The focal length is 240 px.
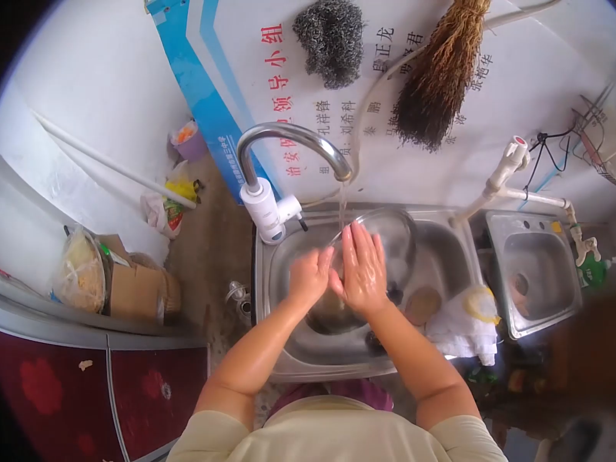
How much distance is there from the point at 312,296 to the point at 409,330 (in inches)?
6.47

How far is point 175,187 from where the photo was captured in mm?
1526

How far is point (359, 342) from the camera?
56.9cm

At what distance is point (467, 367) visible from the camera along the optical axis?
0.975 m

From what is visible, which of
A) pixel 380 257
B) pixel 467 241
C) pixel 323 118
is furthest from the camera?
pixel 467 241

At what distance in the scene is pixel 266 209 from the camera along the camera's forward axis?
392 millimetres

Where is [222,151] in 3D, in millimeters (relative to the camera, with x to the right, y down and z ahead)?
(-154, -141, 390)

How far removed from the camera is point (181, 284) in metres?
1.320

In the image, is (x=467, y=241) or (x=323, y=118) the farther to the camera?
(x=467, y=241)

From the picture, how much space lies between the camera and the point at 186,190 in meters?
1.542

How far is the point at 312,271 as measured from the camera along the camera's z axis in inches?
14.53

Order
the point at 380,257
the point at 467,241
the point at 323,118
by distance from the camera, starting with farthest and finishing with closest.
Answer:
the point at 467,241 → the point at 380,257 → the point at 323,118

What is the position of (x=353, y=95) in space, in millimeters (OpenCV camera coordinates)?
(60, -195, 295)

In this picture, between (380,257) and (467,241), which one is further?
(467,241)

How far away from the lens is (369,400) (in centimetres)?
45.1

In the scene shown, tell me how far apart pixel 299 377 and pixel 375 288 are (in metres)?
0.241

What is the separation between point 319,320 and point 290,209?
0.232m

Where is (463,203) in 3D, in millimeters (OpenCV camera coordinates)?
(378, -72, 488)

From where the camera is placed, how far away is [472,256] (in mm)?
470

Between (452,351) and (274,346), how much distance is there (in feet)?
1.219

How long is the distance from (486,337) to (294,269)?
44.4 cm

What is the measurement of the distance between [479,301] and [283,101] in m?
0.556
